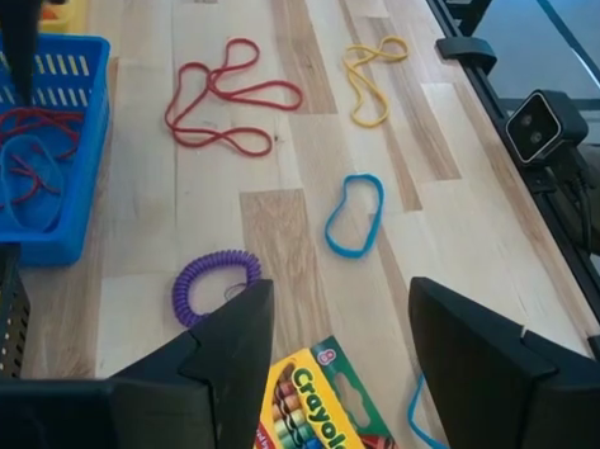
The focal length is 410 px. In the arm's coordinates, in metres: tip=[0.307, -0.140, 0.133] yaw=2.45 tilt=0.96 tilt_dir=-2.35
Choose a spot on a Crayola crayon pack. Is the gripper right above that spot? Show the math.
Crayola crayon pack: at (305, 421)
Where the gripper would land: (297, 401)
Gap right in the picture: about 0.004 m
Gap up in the picture: about -0.010 m
Picture right, in the arm's axes = (cos(yaw), sin(yaw)) = (cos(2.45), sin(2.45)) = (-0.770, 0.638)
Picture up, in the arm's axes = (-sin(yaw), cos(yaw)) = (-0.638, -0.770)
Move = gap right * picture right + gap up * picture up = 0.004 * (-0.770, 0.638) + (-0.010) * (-0.638, -0.770) = (0.003, 0.010) m
Goal = tip + move = (0.307, -0.140) + (0.003, 0.010) = (0.310, -0.130) m
Length of the move = sqrt(0.003^2 + 0.010^2) = 0.010 m
Lined up (within 0.02 m)? 0.010 < 0.02, so yes
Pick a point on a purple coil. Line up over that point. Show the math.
Purple coil: at (221, 259)
Where the gripper would land: (297, 401)
Gap right in the picture: about -0.049 m
Gap up in the picture: about 0.083 m
Picture right, in the arm's axes = (cos(yaw), sin(yaw)) = (cos(2.45), sin(2.45)) = (-0.770, 0.638)
Picture up, in the arm's axes = (-sin(yaw), cos(yaw)) = (-0.638, -0.770)
Move = gap right * picture right + gap up * picture up = -0.049 * (-0.770, 0.638) + 0.083 * (-0.638, -0.770) = (-0.015, -0.095) m
Goal = tip + move = (0.307, -0.140) + (-0.015, -0.095) = (0.292, -0.235) m
Length of the move = sqrt((-0.015)^2 + (-0.095)^2) = 0.096 m
Already lined up (within 0.02 m)? 0.096 >= 0.02, so no
